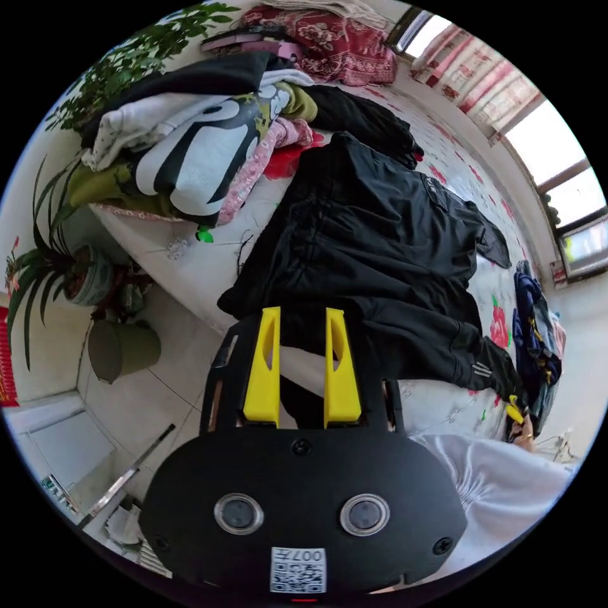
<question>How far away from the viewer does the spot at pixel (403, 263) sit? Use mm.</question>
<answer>253 millimeters.</answer>
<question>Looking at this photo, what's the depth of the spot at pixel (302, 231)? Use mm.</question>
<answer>219 millimeters.</answer>
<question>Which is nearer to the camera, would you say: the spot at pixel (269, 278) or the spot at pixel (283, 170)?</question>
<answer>The spot at pixel (269, 278).</answer>
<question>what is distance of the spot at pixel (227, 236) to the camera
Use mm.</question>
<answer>199 millimeters.</answer>
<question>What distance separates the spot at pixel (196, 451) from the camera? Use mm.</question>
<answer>40 millimeters.</answer>
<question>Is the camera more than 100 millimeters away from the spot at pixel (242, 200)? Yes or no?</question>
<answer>Yes.</answer>
